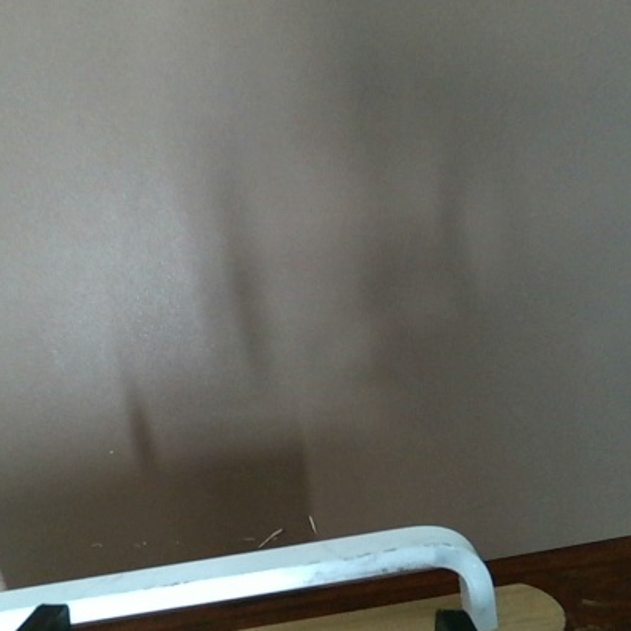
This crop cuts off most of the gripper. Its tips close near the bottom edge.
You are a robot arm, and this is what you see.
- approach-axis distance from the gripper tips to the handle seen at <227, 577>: 6 millimetres
